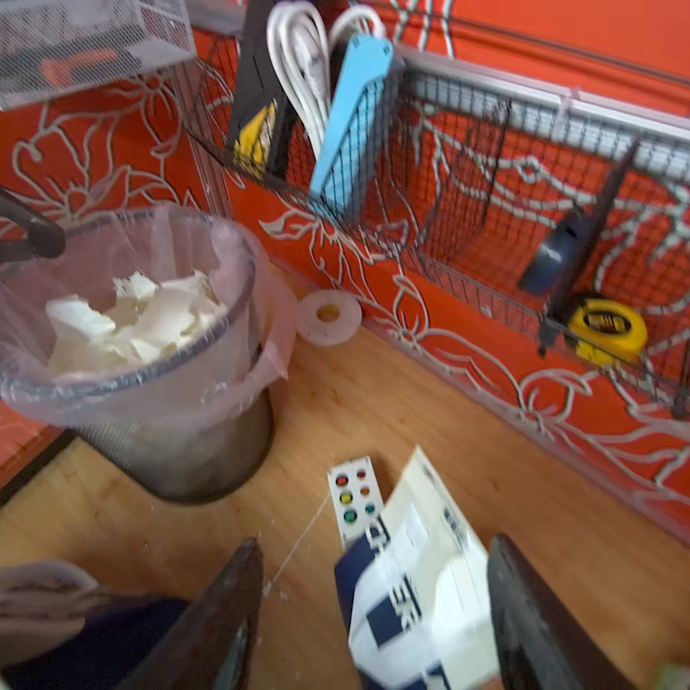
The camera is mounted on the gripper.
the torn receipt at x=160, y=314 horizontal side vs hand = left
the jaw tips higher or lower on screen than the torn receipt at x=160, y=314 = lower
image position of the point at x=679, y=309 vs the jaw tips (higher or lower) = higher
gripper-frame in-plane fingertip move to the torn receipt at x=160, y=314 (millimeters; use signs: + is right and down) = [-224, 70]
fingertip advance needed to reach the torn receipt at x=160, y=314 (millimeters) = 297
